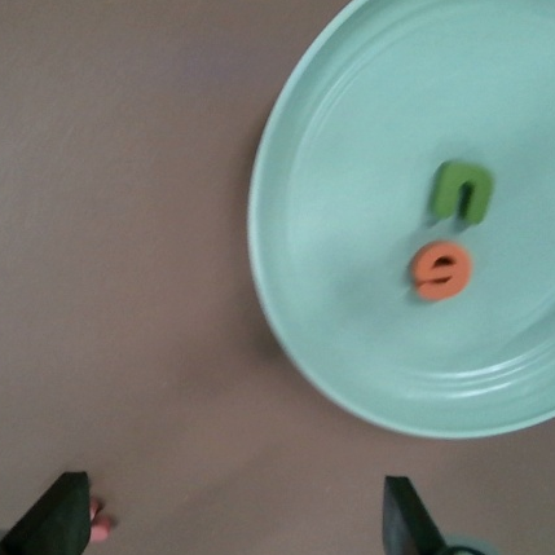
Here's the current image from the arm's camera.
On which side, left or right, of the fingers is the green plate at <550, 89>?
[A] right
[B] left
A
if the hand moves 10 cm straight ahead, does it still fall short of the green plate at <550, 89>
[A] No
[B] Yes
A
Find how much the green plate at <550, 89> is above or below the end effector axis, per the wrist camera.
[A] 14.2 cm down
[B] 14.2 cm up
B
